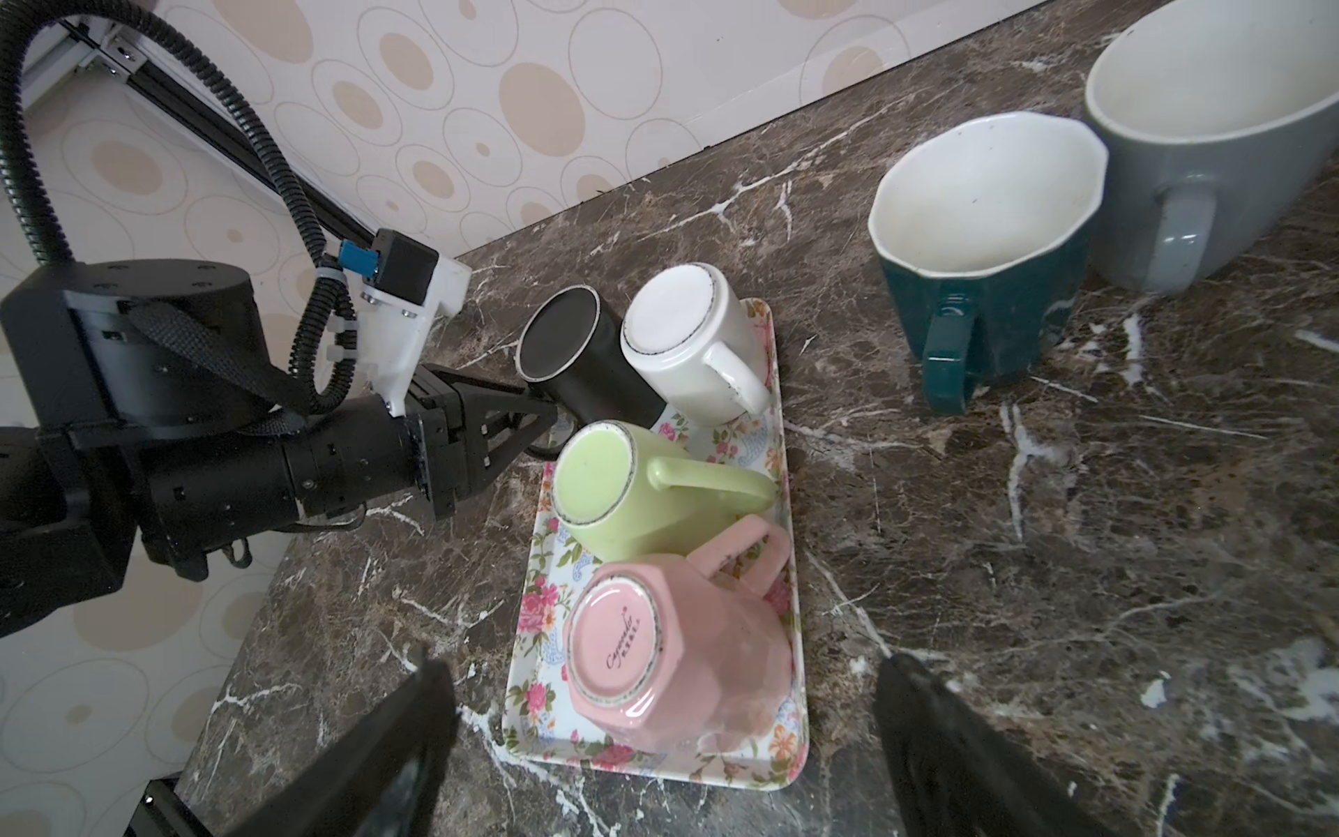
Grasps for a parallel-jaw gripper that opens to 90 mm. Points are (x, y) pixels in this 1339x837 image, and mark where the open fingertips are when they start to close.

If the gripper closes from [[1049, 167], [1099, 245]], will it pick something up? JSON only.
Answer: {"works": false, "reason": "finger_hits_object"}

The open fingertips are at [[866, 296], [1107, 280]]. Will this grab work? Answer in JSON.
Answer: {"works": true}

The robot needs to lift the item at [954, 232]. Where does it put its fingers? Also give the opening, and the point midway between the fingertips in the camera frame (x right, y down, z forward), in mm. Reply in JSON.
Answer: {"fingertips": [[898, 329], [1127, 227]], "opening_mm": 90, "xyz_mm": [148, -55, 206]}

